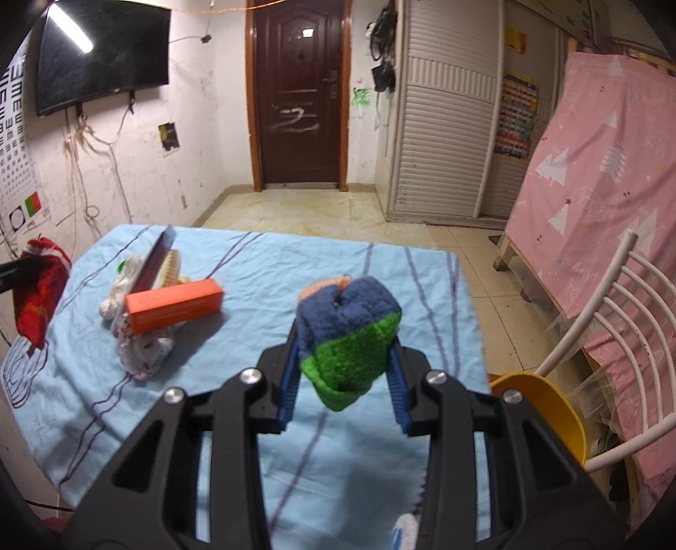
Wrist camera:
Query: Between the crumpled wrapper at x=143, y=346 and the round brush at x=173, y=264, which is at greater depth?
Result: the round brush
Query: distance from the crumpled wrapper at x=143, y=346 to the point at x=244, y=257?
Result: about 0.160m
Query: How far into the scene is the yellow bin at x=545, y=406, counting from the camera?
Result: about 0.260m
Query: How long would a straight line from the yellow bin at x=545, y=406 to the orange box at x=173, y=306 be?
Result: about 0.487m
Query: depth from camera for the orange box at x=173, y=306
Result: about 0.180m
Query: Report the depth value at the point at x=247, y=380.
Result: about 0.074m
